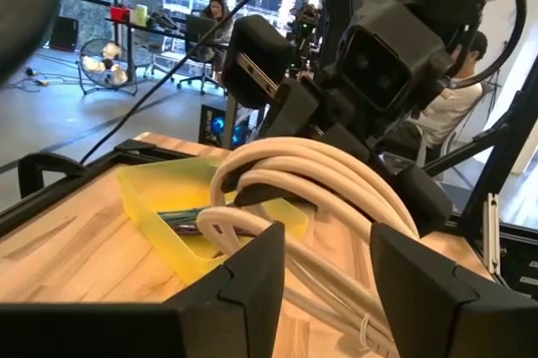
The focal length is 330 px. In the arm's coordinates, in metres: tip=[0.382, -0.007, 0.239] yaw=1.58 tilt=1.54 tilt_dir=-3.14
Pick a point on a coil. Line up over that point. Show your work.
Coil: pixel (308, 174)
Spot straight below the gripper: below the picture
Gap right in the picture ≈ -0.008 m
Gap up in the picture ≈ 0.046 m
Picture right, in the arm's axes = (cos(yaw), sin(yaw)) = (cos(1.58), sin(1.58)) = (-0.009, 1.000)
Picture up, in the arm's axes = (-sin(yaw), cos(yaw)) = (-1.000, -0.009)
Move = gap right × picture right + gap up × picture up = -0.008 × (-0.009, 1.000) + 0.046 × (-1.000, -0.009) = (-0.046, -0.008) m
Goal = tip + move = (0.382, -0.007) + (-0.046, -0.008) = (0.336, -0.015) m
Length of the move = √((-0.046)² + (-0.008)²) = 0.047 m
Lined up to begin with (within 0.02 m)? 0.047 ≥ 0.02, so no
